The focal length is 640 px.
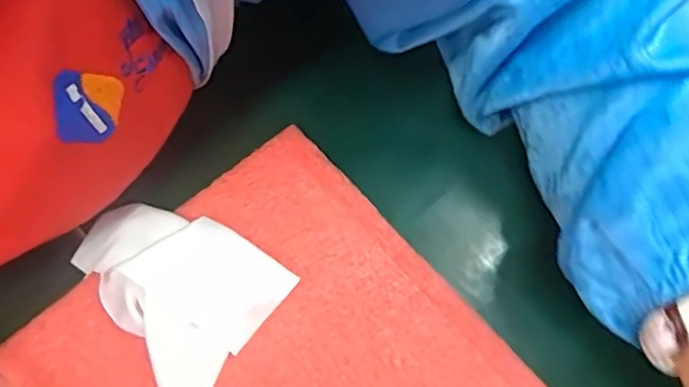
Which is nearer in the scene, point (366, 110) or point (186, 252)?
point (186, 252)

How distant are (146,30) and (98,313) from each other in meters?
0.126

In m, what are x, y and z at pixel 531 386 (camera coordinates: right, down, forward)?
(0.078, 0.081, 0.267)

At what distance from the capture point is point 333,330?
27.1 centimetres

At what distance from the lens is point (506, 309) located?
301 mm

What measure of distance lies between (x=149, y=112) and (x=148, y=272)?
0.221ft

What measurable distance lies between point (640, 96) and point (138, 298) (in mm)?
211

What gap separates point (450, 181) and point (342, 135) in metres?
0.060

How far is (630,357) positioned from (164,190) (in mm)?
231

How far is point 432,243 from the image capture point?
1.035 ft

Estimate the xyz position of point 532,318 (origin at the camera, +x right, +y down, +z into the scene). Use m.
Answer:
(0.087, 0.058, 0.297)

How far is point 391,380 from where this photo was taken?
26.3 cm

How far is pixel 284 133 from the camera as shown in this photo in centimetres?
30.5

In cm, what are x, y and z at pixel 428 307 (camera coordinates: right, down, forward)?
(3.6, 5.0, 27.7)

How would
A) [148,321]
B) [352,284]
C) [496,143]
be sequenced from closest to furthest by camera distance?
1. [148,321]
2. [352,284]
3. [496,143]

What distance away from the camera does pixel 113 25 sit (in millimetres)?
195

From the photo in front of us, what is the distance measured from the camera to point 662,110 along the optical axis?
228mm

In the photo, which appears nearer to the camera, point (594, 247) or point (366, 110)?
point (594, 247)

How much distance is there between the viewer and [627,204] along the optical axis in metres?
0.230

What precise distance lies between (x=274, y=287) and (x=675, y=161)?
0.513 ft

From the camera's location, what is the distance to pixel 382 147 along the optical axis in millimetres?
330

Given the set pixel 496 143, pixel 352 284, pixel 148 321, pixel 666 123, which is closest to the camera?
pixel 666 123
